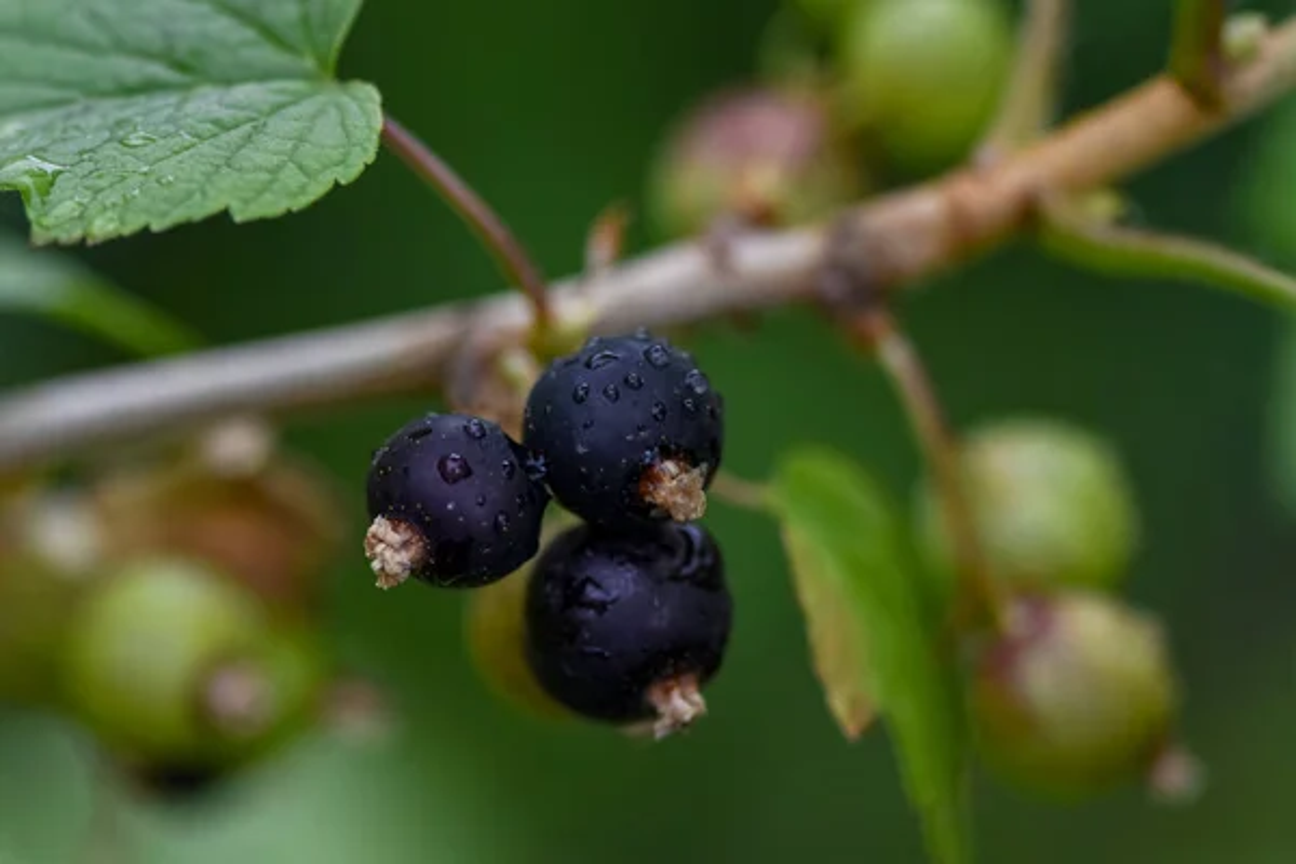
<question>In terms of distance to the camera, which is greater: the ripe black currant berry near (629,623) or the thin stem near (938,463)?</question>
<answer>The thin stem, it's more distant.</answer>
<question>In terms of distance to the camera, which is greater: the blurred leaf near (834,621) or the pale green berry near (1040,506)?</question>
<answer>The pale green berry, it's more distant.</answer>
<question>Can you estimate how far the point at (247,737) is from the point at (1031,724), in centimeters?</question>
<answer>~5cm</answer>
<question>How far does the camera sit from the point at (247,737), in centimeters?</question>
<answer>The depth is 15cm.</answer>
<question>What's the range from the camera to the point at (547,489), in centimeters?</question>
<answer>About 11cm from the camera.</answer>
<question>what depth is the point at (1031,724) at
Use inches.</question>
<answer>Estimated at 6in.</answer>
